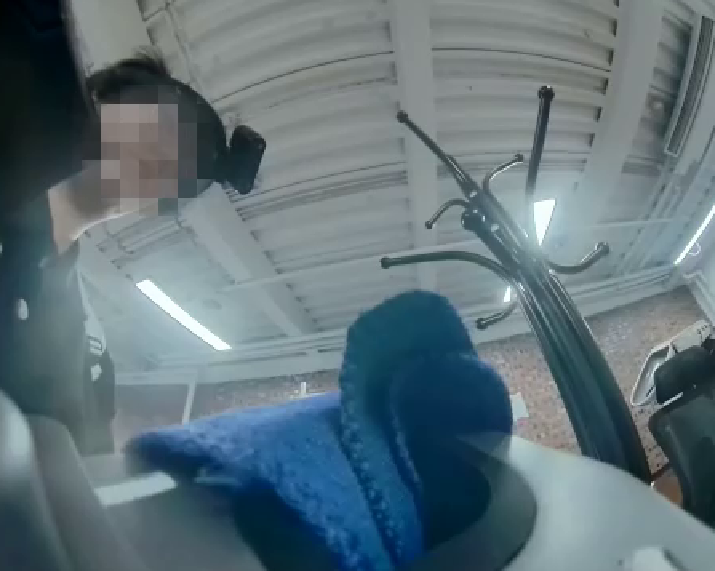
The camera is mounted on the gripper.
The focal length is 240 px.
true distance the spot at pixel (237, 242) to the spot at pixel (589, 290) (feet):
13.3
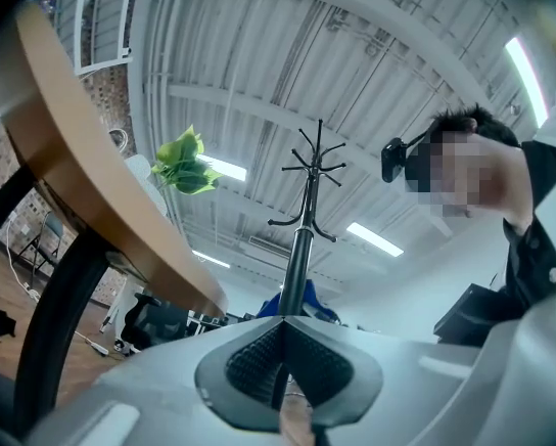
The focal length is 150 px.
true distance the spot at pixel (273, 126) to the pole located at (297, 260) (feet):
7.3
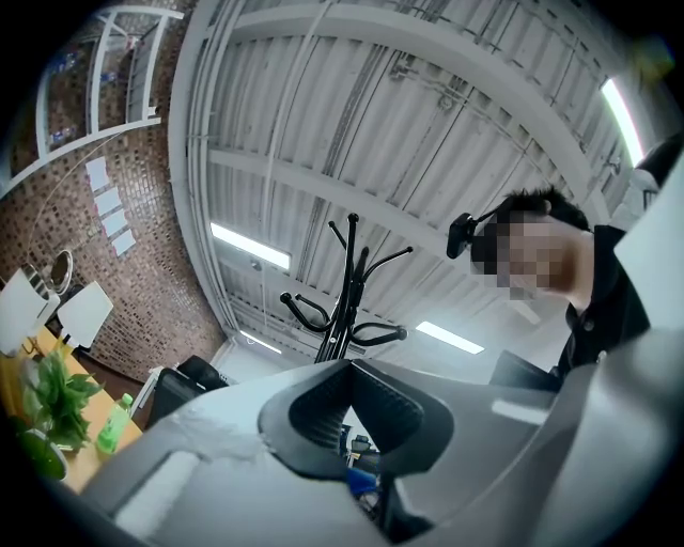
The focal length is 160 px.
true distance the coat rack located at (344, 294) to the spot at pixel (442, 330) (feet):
6.1
